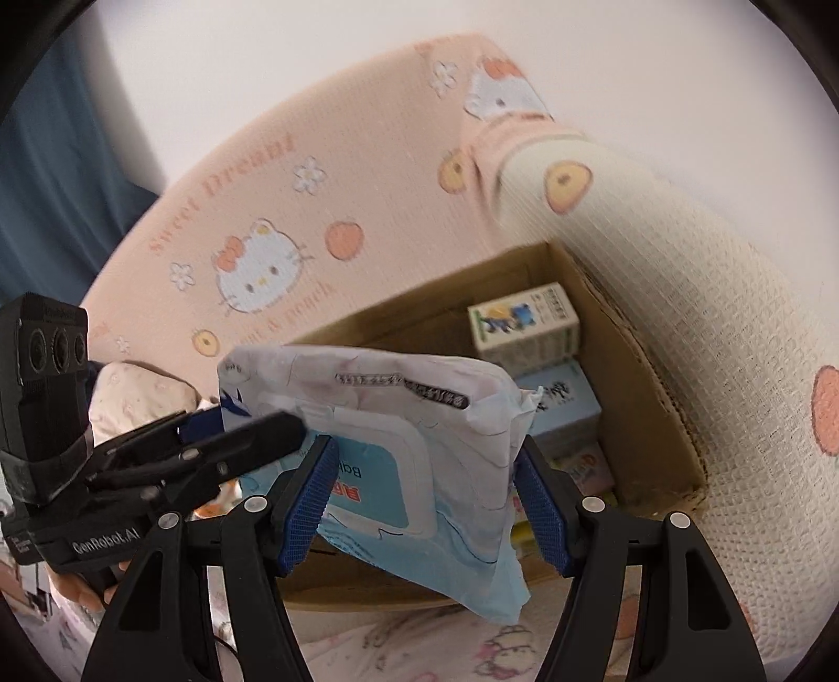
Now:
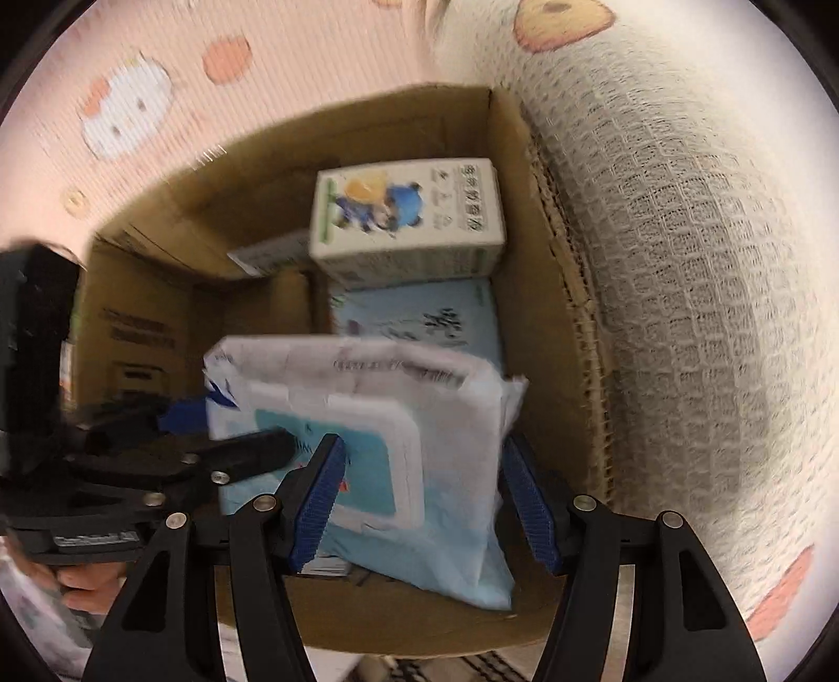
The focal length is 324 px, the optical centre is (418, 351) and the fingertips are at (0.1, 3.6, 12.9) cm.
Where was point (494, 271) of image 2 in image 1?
[579, 349]
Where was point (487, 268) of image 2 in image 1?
[574, 346]
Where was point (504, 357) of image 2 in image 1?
[602, 408]
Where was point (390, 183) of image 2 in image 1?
[511, 306]
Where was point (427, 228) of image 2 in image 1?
[538, 324]
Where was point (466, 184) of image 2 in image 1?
[550, 298]
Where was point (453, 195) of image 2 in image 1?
[546, 305]
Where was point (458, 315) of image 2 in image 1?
[565, 384]
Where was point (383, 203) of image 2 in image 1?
[511, 317]
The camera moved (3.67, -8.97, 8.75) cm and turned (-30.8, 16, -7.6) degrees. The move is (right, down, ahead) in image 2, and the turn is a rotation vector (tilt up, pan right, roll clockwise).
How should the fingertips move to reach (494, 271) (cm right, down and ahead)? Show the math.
Match in image 1: (579, 349)
Lens distortion: too large to triangulate
Depth by eye ≈ 18.0 cm
Right of the camera ≈ 4.4 cm
Down from the camera ≈ -4.6 cm
Offset = (right, down, depth) − fingertips = (4.4, -4.6, 18.0) − (0.1, 3.6, 12.9) = (4.3, -8.2, 5.1) cm
Between the fingers? no
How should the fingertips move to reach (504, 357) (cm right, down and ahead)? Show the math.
Match in image 1: (602, 408)
Lens distortion: too large to triangulate
Depth by eye ≈ 18.7 cm
Right of the camera = (x − centre x) × depth ÷ focal length = (504 − 418) × 18.7 ÷ 324 = 5.0 cm
Down from the camera = (y − centre y) × depth ÷ focal length = (357 − 351) × 18.7 ÷ 324 = 0.3 cm
Offset = (right, down, depth) − fingertips = (5.0, 0.3, 18.7) − (0.1, 3.6, 12.9) = (4.9, -3.3, 5.8) cm
Between the fingers? no
